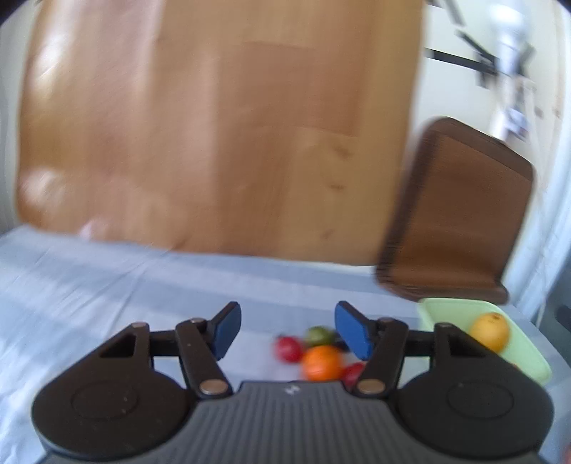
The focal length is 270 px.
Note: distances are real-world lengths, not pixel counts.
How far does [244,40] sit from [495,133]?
44.8 centimetres

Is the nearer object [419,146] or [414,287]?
[419,146]

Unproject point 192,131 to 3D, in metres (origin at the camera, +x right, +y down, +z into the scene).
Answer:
(-0.145, -0.166, 0.345)

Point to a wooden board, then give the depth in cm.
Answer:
(214, 136), 35.2 cm

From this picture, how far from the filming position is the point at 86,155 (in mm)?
336

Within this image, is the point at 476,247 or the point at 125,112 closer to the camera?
the point at 125,112

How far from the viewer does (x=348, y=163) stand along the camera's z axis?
1.256 feet

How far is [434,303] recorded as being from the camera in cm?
30.0

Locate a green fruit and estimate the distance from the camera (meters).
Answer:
[318,334], 0.258 meters

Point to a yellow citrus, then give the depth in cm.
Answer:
[489,330], 25.8 cm

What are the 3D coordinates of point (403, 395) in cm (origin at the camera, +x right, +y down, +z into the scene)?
(2.7, 3.7, 5.3)

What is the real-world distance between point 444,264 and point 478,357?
0.47m

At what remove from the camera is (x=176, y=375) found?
0.19 metres

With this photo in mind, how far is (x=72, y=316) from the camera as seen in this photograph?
210mm

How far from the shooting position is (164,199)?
1.267 ft

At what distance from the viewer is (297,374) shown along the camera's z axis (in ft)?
0.75

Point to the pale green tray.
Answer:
(528, 353)

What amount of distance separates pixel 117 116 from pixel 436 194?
538mm

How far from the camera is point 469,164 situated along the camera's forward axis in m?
0.37

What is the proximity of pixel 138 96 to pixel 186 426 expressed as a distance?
43.0 cm

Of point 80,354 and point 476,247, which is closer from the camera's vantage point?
point 80,354

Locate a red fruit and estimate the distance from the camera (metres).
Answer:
(287, 349), 0.235 metres
